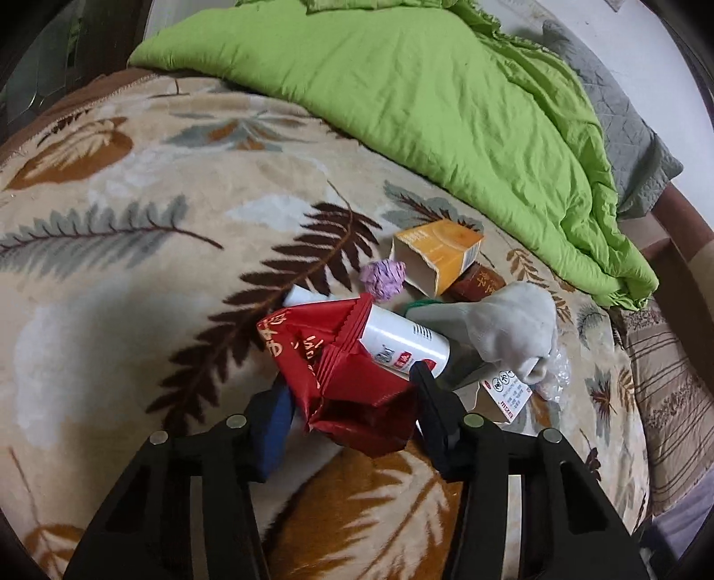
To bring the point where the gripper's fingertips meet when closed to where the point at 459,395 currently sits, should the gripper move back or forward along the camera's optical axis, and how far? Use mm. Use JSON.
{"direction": "forward", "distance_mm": 21}

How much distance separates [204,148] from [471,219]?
1.104 feet

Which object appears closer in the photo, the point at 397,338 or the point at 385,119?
the point at 397,338

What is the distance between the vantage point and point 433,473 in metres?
0.130

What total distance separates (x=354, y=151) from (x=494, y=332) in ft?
0.940

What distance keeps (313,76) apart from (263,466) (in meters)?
0.417

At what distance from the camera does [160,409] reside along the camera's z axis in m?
0.091

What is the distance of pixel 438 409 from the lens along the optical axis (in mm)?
84

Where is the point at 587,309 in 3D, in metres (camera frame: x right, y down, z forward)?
(0.478, 0.025, 0.417)

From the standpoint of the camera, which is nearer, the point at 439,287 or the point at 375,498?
the point at 375,498

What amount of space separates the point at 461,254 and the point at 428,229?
3.9 centimetres

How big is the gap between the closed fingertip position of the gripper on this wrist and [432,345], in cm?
4.9

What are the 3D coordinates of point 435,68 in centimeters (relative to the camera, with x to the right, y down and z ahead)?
(12.7, -36.6, 31.2)

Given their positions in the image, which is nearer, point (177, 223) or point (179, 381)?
point (179, 381)

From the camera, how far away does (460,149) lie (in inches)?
13.77

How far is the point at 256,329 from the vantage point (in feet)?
0.452

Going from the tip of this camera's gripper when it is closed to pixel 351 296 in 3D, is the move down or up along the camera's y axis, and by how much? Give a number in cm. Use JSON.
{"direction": "up", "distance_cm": 3.6}

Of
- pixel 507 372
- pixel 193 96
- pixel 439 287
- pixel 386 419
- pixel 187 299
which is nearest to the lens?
pixel 386 419

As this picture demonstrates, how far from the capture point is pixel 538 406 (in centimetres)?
20.2

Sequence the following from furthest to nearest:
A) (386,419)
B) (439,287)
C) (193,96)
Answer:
(193,96), (439,287), (386,419)

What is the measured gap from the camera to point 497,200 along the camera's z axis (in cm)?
36.3

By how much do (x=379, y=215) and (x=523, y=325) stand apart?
0.170 metres

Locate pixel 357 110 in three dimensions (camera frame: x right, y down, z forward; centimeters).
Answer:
(0.2, -25.2, 31.0)

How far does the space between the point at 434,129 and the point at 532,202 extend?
0.225m

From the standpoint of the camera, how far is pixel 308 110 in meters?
0.314

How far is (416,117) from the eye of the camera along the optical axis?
12.46 inches

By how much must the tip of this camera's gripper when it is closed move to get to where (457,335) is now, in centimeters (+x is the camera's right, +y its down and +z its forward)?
(6.0, -1.3, 2.2)
